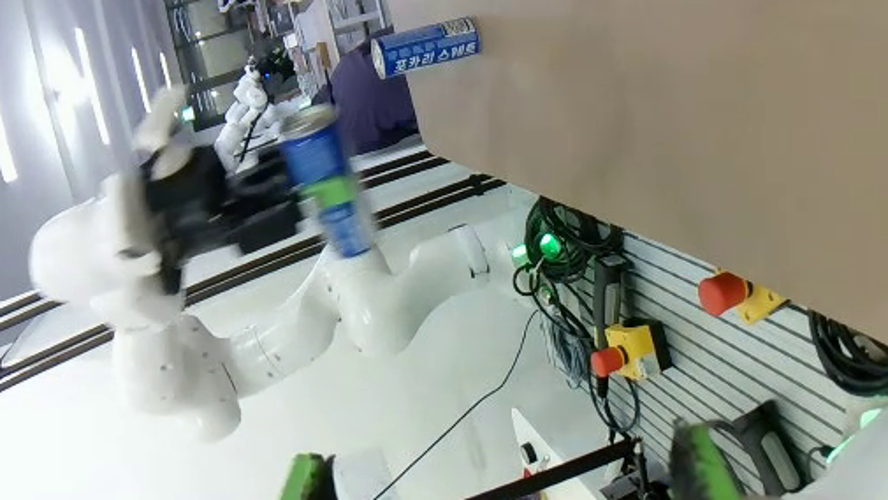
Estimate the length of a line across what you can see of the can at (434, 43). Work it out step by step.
Real size ~ 13.8 cm
Opposite edges: (374, 60), (478, 32)
Size in pixels = sqrt((478 - 374)**2 + (60 - 32)**2) = 108 px
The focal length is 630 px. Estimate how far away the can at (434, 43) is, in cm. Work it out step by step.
Distance from the camera = focal length * real size / size in pixels = 630 * 13.8 / 108 = 80.5 cm
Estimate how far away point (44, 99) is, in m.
3.238
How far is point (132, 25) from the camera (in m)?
5.560
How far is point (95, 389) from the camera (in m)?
1.529
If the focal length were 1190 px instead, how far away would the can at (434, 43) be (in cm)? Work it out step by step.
Distance from the camera = focal length * real size / size in pixels = 1190 * 13.8 / 108 = 152.1 cm
